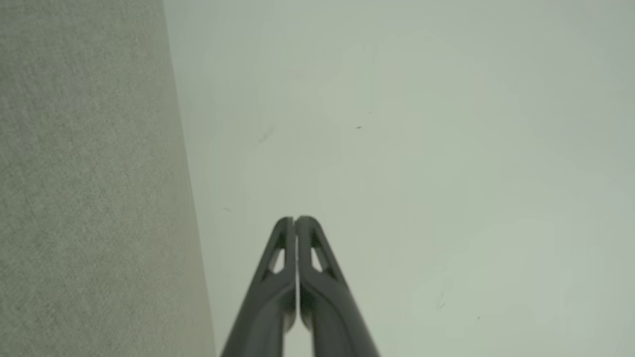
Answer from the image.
Question: The point at (146, 217) or the point at (118, 133), farther from camera?
Answer: The point at (146, 217), by depth.

Question: Along the viewing direction, how far away is the point at (196, 334)?
Answer: The depth is 40.3 centimetres.

Question: What's the distance to the point at (7, 167) from the camera position?
Answer: Around 11.9 centimetres.

Question: Let me know the depth of the point at (112, 73).
Answer: 19.1 centimetres, roughly.

Question: How far away does the point at (131, 249) sit from the point where this was shot?
Answer: Somewhere near 22.4 centimetres.

Question: What's the depth to the point at (72, 178)?
Answer: I'd say 15.8 centimetres.

